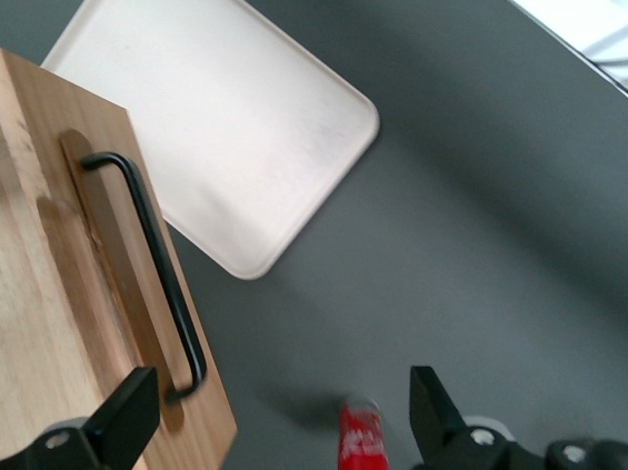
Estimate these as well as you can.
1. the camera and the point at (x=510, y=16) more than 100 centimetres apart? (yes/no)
no
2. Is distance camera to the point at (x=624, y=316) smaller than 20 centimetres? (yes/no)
no
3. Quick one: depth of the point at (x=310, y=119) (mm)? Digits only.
522
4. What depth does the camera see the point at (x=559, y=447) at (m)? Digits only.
0.093
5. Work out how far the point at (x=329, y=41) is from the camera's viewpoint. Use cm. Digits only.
51.1
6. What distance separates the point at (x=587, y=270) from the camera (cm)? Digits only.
51.8
